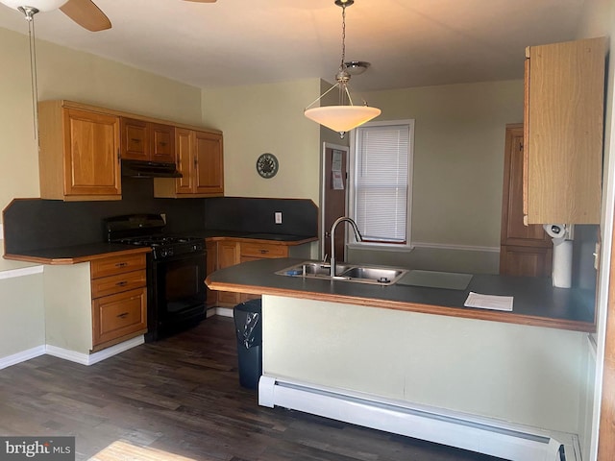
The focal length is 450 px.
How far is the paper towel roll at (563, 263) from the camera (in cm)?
252.0
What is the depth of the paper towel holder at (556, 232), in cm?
239.1
